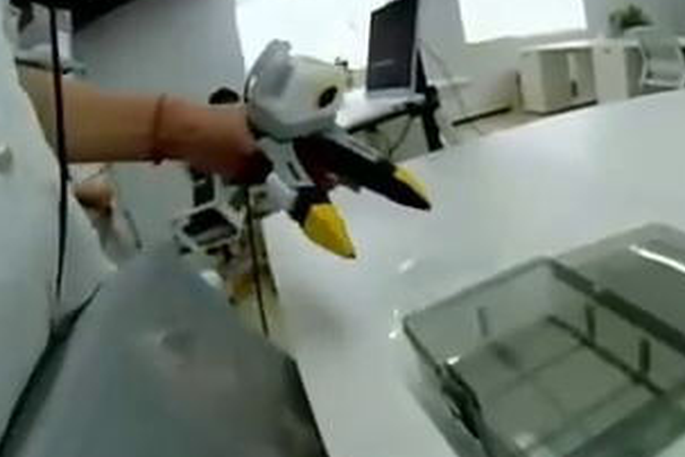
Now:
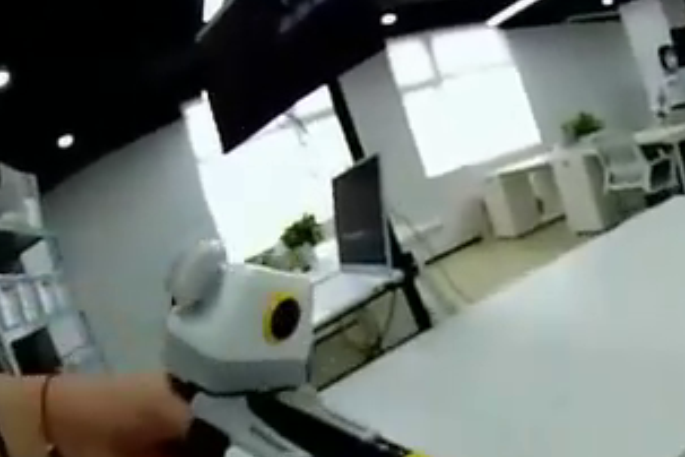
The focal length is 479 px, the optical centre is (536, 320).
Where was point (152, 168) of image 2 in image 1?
[190, 7]
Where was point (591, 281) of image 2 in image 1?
[597, 130]
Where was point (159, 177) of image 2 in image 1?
[196, 15]
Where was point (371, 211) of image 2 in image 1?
[404, 43]
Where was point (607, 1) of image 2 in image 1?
out of view
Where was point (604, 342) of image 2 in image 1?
[593, 169]
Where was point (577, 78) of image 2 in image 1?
out of view
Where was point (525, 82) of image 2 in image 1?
out of view
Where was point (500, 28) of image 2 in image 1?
out of view
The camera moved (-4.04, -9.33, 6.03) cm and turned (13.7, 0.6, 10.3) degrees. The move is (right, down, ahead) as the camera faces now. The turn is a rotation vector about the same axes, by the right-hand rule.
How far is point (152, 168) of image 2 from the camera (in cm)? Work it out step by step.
Match in image 1: (190, 7)
Lens distortion: too large to triangulate
Depth ≈ 344.4 cm
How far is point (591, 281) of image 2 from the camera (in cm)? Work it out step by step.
Match in image 1: (597, 130)
Lens distortion: too large to triangulate
Depth ≈ 86.3 cm
